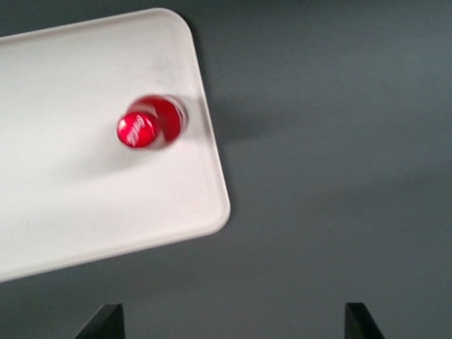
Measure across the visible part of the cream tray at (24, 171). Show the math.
True size ≈ 27.3 cm
Opposite edges: (37, 31), (87, 262)
Size in the image = √((87 − 37)² + (262 − 31)²) = 236 px
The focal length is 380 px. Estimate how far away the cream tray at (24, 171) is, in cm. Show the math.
Depth = focal length × true size ÷ size in the image = 380 × 27.3 ÷ 236 = 44.0 cm
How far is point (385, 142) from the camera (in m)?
0.484
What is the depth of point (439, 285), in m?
0.541
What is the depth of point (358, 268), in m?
0.518
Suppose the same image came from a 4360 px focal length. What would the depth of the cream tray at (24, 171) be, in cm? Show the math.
Depth = focal length × true size ÷ size in the image = 4360 × 27.3 ÷ 236 = 504.4 cm
